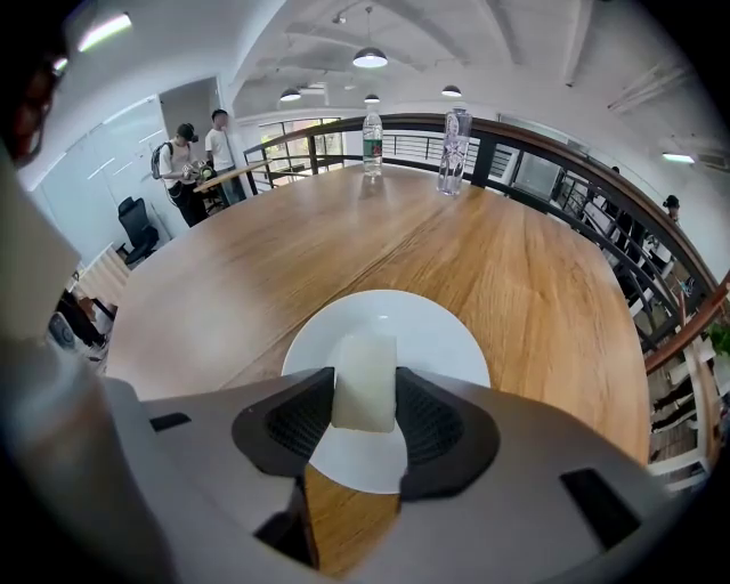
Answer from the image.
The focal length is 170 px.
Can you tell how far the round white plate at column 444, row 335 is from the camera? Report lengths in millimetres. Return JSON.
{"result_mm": 135}
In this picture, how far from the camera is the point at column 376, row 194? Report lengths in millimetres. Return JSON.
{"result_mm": 384}
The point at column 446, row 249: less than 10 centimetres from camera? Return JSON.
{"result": false}
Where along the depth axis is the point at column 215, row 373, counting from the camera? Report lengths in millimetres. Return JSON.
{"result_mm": 118}
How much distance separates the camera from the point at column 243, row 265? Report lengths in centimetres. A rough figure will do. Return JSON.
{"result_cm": 22}
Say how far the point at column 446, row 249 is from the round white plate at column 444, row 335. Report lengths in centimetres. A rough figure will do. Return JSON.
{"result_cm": 14}
